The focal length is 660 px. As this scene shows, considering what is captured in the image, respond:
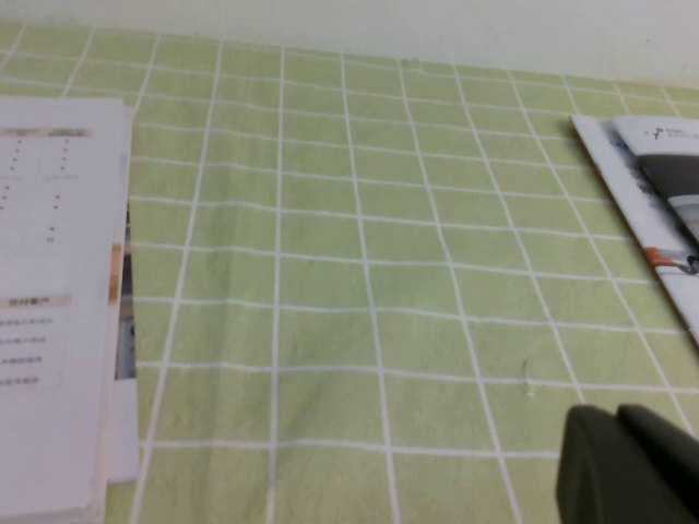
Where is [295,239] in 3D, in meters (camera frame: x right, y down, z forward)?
(-0.029, -0.020, 0.370)

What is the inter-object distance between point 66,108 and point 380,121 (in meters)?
0.214

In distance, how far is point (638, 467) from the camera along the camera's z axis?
3.66 inches

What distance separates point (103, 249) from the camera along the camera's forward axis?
33.5 cm

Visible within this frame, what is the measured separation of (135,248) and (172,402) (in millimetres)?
102

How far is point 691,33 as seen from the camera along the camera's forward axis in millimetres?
587

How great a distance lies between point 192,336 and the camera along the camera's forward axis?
12.05 inches

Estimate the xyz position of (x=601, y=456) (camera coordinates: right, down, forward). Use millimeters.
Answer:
(37, 26, 96)

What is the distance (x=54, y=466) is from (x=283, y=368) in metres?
0.100

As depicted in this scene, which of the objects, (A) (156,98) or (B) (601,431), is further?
(A) (156,98)

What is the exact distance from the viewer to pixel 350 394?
0.965 ft

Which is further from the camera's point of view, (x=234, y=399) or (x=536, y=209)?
(x=536, y=209)

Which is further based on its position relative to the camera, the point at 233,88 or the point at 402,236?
the point at 233,88

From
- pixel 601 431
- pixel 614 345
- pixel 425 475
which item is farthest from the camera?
pixel 614 345

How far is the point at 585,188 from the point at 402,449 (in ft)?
0.890

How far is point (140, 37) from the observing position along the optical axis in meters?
0.522

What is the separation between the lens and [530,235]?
0.410 metres

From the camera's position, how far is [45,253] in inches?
12.80

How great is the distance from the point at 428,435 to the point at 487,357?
0.060m

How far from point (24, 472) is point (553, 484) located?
20.6cm

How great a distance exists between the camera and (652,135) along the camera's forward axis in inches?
20.09

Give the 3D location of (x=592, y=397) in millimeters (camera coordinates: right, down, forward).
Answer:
(117, 58, 317)

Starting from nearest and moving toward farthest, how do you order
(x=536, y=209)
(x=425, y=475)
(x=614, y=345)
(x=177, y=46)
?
(x=425, y=475) → (x=614, y=345) → (x=536, y=209) → (x=177, y=46)
